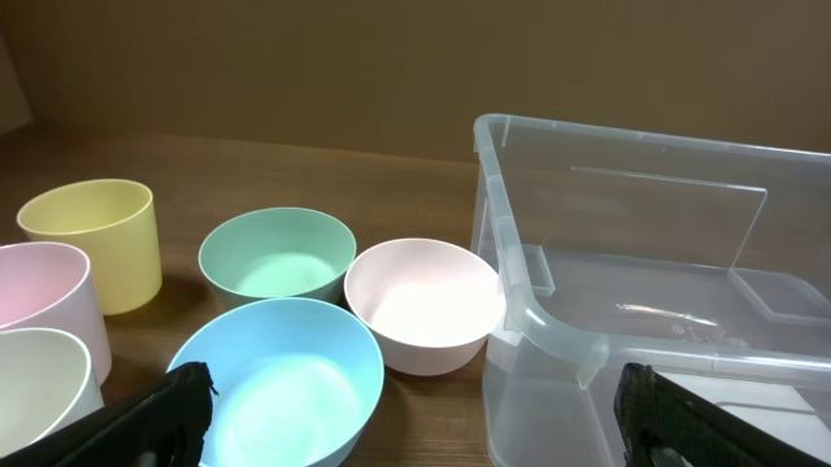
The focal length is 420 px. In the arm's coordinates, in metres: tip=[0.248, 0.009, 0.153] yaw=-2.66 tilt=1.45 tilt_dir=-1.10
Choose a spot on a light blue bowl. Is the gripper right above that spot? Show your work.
Light blue bowl: pixel (290, 352)
Going straight down, the gripper lands: below the image
Offset right in the image ~ -0.073 m
Offset up in the image ~ 0.140 m
Image right, in the arm's axes = (cos(yaw), sin(yaw)) = (cos(-2.66), sin(-2.66)) = (-0.886, -0.463)
Image up, in the arm's axes = (-sin(yaw), cos(yaw)) = (0.463, -0.886)
Move = offset right * image right + offset up * image up = -0.073 * (-0.886, -0.463) + 0.140 * (0.463, -0.886) = (0.129, -0.090) m
Target = tip + move = (0.248, 0.009) + (0.129, -0.090) = (0.377, -0.081) m
Length of the move = sqrt(0.129**2 + (-0.090)**2) = 0.157 m
Lined up (within 0.02 m)? 0.157 >= 0.02, so no
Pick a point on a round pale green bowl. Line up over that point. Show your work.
Round pale green bowl: pixel (278, 253)
Going straight down, the gripper lands: below the image
Offset right in the image ~ -0.115 m
Offset up in the image ~ 0.262 m
Image right, in the arm's axes = (cos(yaw), sin(yaw)) = (cos(-2.66), sin(-2.66)) = (-0.886, -0.463)
Image up, in the arm's axes = (-sin(yaw), cos(yaw)) = (0.463, -0.886)
Move = offset right * image right + offset up * image up = -0.115 * (-0.886, -0.463) + 0.262 * (0.463, -0.886) = (0.223, -0.179) m
Target = tip + move = (0.248, 0.009) + (0.223, -0.179) = (0.471, -0.170) m
Length of the move = sqrt(0.223**2 + (-0.179)**2) = 0.286 m
Already lined up (within 0.02 m)? 0.286 >= 0.02, so no
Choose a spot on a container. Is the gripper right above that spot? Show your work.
Container: pixel (425, 299)
Going straight down, the gripper lands: below the image
Offset right in the image ~ 0.025 m
Offset up in the image ~ 0.216 m
Image right, in the arm's axes = (cos(yaw), sin(yaw)) = (cos(-2.66), sin(-2.66)) = (-0.886, -0.463)
Image up, in the arm's axes = (-sin(yaw), cos(yaw)) = (0.463, -0.886)
Move = offset right * image right + offset up * image up = 0.025 * (-0.886, -0.463) + 0.216 * (0.463, -0.886) = (0.078, -0.203) m
Target = tip + move = (0.248, 0.009) + (0.078, -0.203) = (0.326, -0.194) m
Length of the move = sqrt(0.078**2 + (-0.203)**2) = 0.217 m
Lined up (within 0.02 m)? 0.217 >= 0.02, so no
